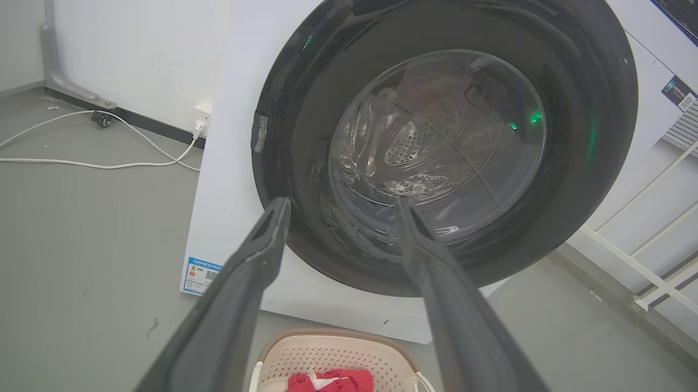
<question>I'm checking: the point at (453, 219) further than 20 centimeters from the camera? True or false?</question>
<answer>True.</answer>
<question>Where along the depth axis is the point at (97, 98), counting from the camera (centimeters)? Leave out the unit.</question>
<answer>89.1</answer>
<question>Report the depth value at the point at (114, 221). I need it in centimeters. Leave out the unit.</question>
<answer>65.1</answer>
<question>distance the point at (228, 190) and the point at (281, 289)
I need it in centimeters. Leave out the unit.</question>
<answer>25.3</answer>
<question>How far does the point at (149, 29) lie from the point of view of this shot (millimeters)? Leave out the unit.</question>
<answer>795</answer>
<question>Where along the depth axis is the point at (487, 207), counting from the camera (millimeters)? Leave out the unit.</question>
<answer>447</answer>
